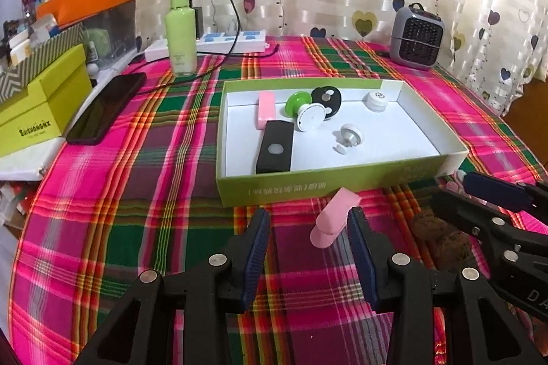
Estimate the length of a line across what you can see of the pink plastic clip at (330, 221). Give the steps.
True size ≈ 4.9 cm
Opposite edges: (313, 246), (352, 191)
Size in pixels = √((352 - 313)² + (246 - 191)²) = 67 px
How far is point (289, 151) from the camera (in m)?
0.199
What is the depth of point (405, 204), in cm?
19.7
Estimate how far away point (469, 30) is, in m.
0.571
